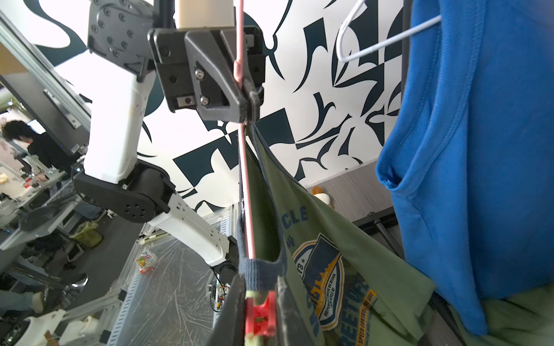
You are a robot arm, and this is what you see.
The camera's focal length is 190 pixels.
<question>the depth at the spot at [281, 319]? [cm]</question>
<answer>6.9 centimeters</answer>
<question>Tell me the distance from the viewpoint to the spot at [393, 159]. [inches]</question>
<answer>8.6 inches</answer>
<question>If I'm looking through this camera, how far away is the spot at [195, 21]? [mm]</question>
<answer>176 millimeters</answer>
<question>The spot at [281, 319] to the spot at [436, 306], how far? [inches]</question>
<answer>19.0 inches</answer>
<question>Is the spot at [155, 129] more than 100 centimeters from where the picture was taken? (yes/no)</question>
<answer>no</answer>
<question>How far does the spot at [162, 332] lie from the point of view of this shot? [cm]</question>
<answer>55.7 centimeters</answer>
